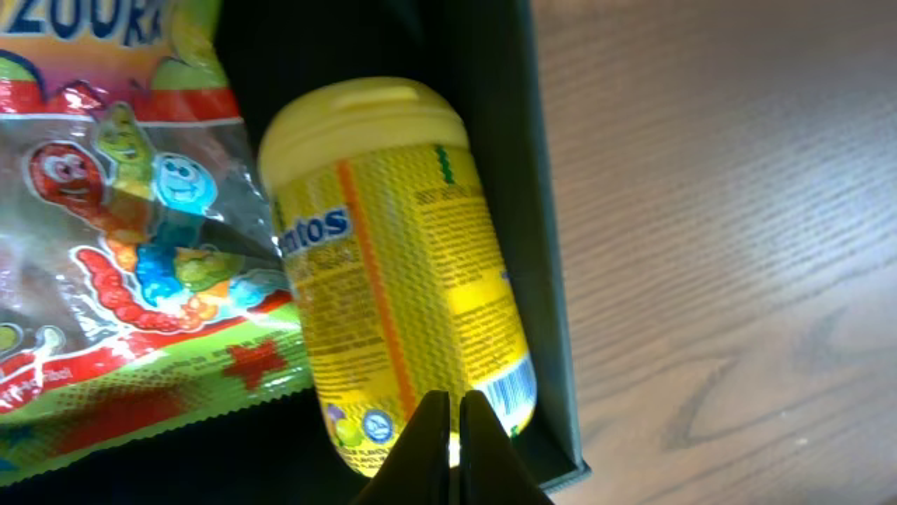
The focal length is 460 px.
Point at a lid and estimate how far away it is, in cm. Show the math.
Position in the image: (359, 117)
Edge pixels: (261, 145), (449, 105)
Size in pixels = √((449 − 261)² + (145 − 105)²) = 192 px
Actual size ≈ 4.3 cm
Distance = focal length × actual size / size in pixels = 460 × 4.3 / 192 = 10.3 cm
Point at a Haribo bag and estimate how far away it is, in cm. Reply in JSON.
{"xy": [150, 341], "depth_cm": 12.9}
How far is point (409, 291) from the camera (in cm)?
9.2
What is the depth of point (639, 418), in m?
0.230
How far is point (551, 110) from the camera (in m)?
0.173
